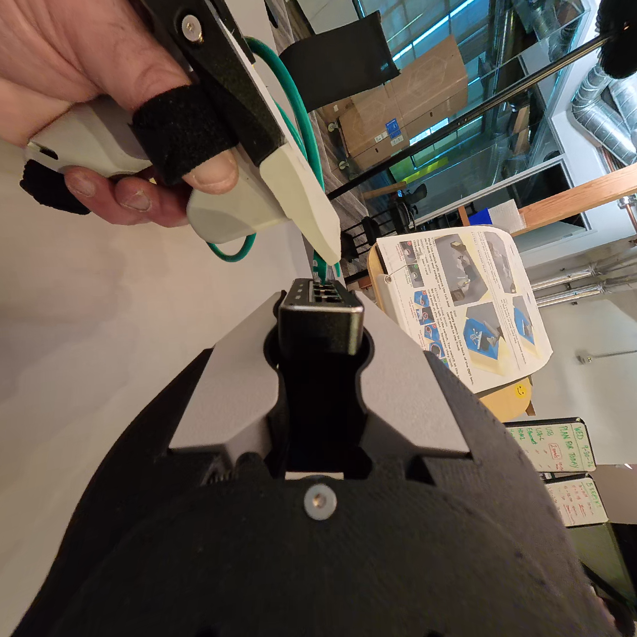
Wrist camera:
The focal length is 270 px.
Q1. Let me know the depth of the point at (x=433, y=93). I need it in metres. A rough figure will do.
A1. 3.00 metres

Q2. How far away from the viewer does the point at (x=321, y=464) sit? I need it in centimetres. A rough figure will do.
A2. 10 centimetres

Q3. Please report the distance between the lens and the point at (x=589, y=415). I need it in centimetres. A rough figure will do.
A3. 351 centimetres

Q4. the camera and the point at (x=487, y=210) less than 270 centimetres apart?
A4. Yep

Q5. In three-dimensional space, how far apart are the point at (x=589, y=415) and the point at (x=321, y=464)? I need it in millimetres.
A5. 5075 millimetres

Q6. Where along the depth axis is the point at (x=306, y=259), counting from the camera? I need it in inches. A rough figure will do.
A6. 23 inches

